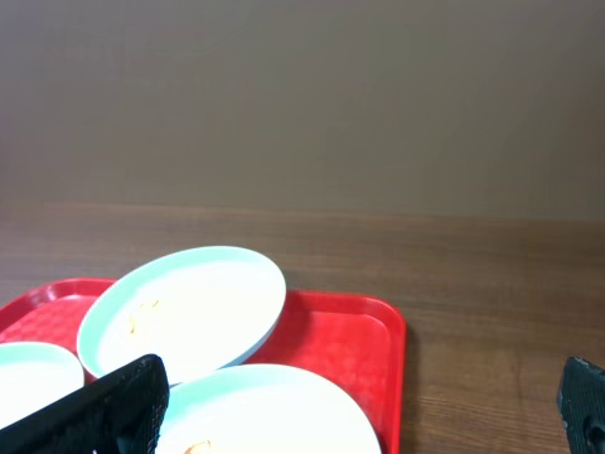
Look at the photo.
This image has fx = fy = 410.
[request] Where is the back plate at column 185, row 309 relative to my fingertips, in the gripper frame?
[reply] Left 17.6 cm / down 17.1 cm / forward 25.8 cm
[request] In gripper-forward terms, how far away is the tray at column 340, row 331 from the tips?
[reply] 23.3 cm
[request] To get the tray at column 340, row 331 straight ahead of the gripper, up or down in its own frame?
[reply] Down
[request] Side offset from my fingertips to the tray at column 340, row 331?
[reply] Left 2.2 cm
